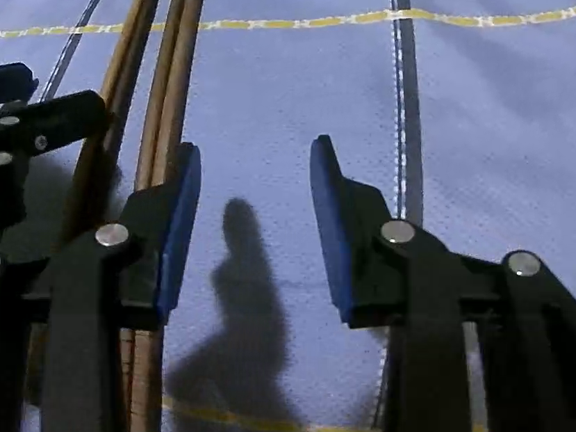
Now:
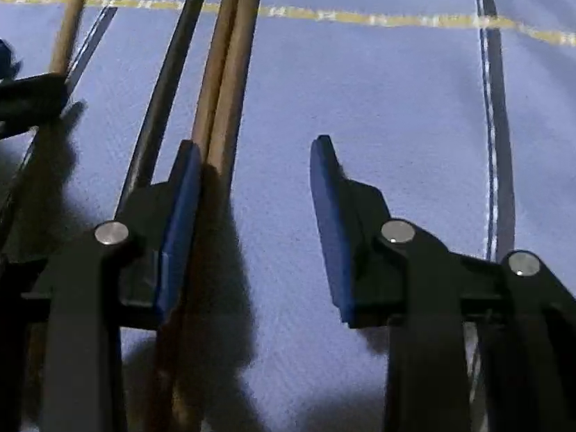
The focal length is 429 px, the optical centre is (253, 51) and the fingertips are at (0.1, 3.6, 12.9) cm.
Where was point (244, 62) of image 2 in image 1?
[186, 73]
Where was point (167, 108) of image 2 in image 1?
[123, 120]
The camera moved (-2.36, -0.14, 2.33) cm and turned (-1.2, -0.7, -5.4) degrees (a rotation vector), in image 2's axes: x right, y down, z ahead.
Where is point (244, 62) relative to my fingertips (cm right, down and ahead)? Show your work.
Match in image 1: (186, 73)
Lens distortion: small
Without the rotation = (186, 73) rotated by (1.2, 0.7, 5.4) degrees = (190, 58)
Disparity in x = 190 - 244 = -54 px
Pixels from centre = 190 - 253 = -63 px
Depth = (focal length * move right - pixels from centre * move ahead) / disparity = (429 * (-2.36) - (-63) * 2.33) / (-54) = (-1012.44 - (-146.79)) / (-54) = -865.65 / (-54) = 16.0 cm
Right of the camera = (x - centre x) * depth / focal length = (244 - 253) * 16.0 / 429 = -0.3 cm
Down from the camera = (y - centre y) * depth / focal length = (62 - 51) * 16.0 / 429 = 0.4 cm
From the fingertips = (right, down, depth) - fingertips = (-0.3, 0.4, 16.0) - (0.1, 3.6, 12.9) = (-0.4, -3.2, 3.1) cm
Between the fingers? no
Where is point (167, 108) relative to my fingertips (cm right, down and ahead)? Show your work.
Match in image 1: (123, 120)
Lens distortion: too large to triangulate
Depth by eye ~ 15.1 cm
Right of the camera = (x - centre x) * depth / focal length = (167 - 253) * 15.1 / 429 = -3.0 cm
Down from the camera = (y - centre y) * depth / focal length = (108 - 51) * 15.1 / 429 = 2.0 cm
From the fingertips = (right, down, depth) - fingertips = (-3.0, 2.0, 15.1) - (0.1, 3.6, 12.9) = (-3.1, -1.6, 2.2) cm
Between the fingers? no
